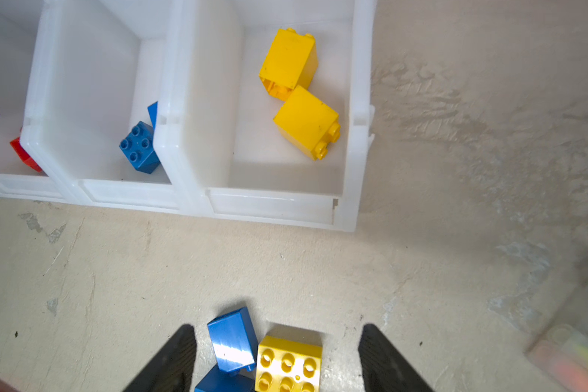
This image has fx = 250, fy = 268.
Were the blue brick located at (136, 146) swapped with the blue lego located at (230, 328), would the blue brick located at (136, 146) move toward the left side of the frame?
A: no
B: yes

A

If the blue brick located at (136, 146) were slid right in the camera's view with the gripper held still, would the two get closer?
A: yes
B: no

A

